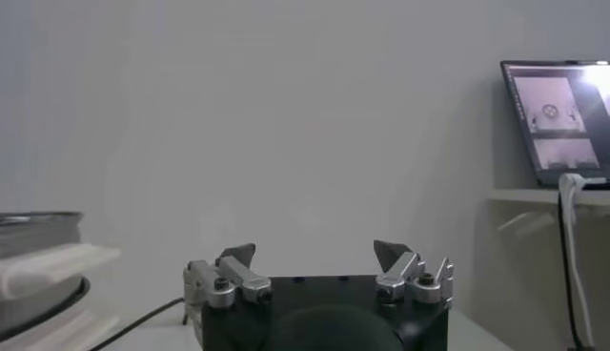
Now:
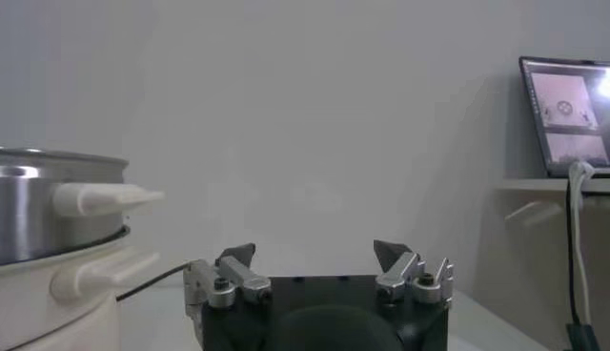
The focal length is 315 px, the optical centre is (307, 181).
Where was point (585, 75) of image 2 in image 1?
[569, 76]
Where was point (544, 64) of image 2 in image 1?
[527, 67]
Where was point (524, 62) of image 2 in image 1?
[506, 66]
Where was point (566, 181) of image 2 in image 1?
[557, 193]
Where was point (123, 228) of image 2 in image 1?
[81, 285]
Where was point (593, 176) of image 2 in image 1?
[584, 188]
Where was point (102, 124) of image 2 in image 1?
[70, 160]
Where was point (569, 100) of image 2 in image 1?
[554, 103]
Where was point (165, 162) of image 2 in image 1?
[139, 195]
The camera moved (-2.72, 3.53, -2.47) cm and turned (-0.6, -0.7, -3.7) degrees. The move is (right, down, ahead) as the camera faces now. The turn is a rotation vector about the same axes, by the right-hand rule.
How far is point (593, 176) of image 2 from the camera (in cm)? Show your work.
Same point in image 1: (584, 188)
Lens distortion: small
Corrected for the turn = (584, 188) rotated by (0.6, 0.7, 3.7) degrees = (590, 203)
Parallax in y = 203 - 176 = 27 px
Pixels from centre = 203 - 181 = 22 px
Depth = (focal length · move down - pixels from centre · move ahead) / parallax = (315 · 3.53 - 22 · (-2.47)) / 27 = (1111.95 - (-54.34)) / 27 = 1166.29 / 27 = 43.2 cm
